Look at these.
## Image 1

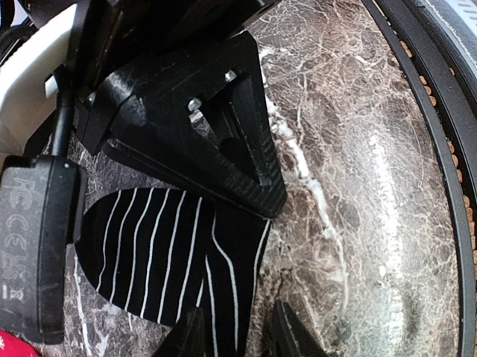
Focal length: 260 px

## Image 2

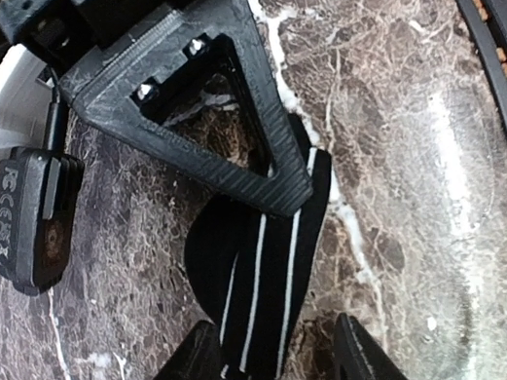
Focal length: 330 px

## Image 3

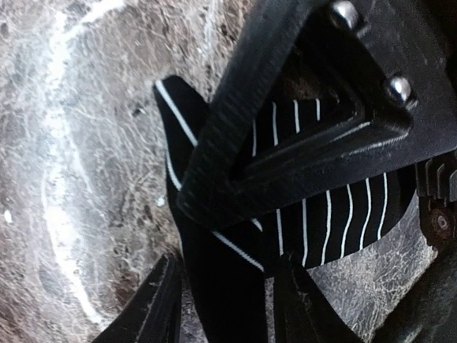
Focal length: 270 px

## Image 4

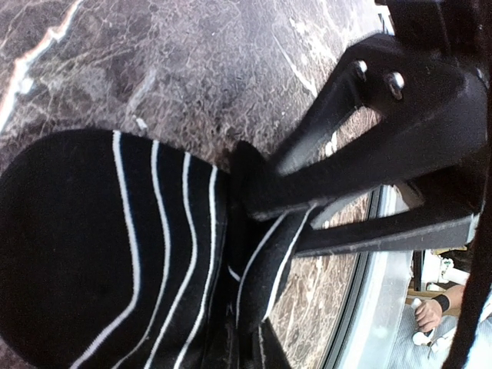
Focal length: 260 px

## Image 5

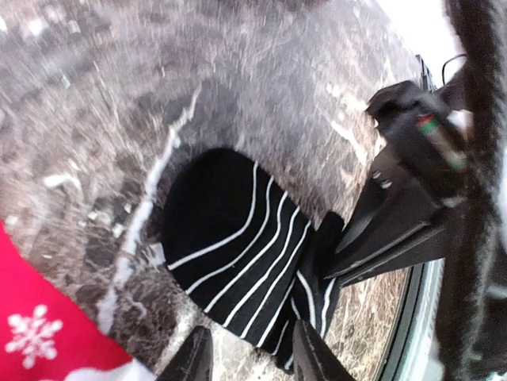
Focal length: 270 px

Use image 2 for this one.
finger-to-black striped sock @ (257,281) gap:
2.7 centimetres
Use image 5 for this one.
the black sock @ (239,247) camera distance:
12.9 centimetres
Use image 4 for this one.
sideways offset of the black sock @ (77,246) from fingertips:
left 4.1 centimetres
